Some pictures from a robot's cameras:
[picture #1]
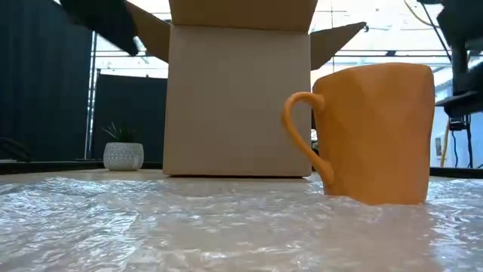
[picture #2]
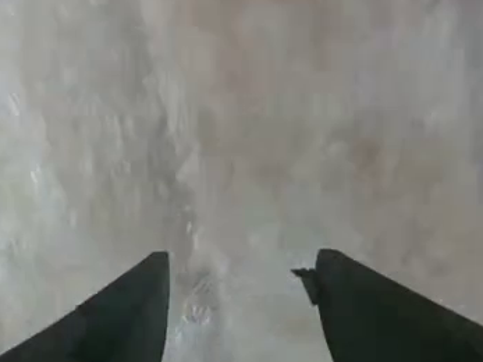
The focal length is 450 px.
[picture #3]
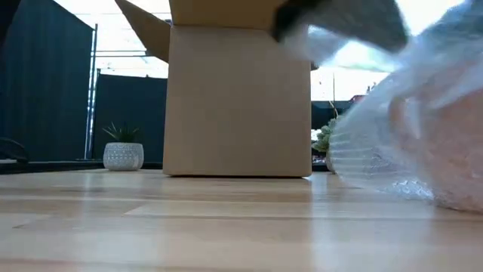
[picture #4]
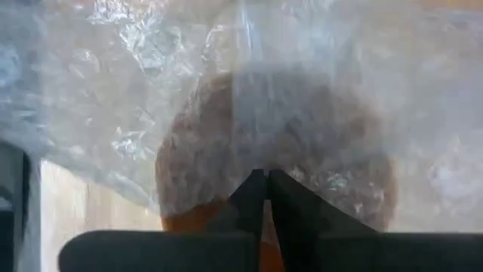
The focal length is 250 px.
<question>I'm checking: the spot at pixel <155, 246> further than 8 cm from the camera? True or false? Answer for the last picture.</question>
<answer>False</answer>
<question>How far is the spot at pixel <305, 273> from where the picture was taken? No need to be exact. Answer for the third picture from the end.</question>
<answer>Approx. 16 cm</answer>
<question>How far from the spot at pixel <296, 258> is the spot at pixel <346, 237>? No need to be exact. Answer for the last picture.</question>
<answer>Approx. 3 cm</answer>
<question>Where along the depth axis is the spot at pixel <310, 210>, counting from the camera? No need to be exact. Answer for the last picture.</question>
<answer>Approx. 7 cm</answer>
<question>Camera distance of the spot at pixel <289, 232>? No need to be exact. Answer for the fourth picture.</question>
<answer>Approx. 8 cm</answer>
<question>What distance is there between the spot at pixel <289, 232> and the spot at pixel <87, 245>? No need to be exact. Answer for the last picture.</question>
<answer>Approx. 6 cm</answer>
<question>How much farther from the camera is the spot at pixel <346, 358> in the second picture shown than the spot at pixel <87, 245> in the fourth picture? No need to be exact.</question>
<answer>6 cm</answer>
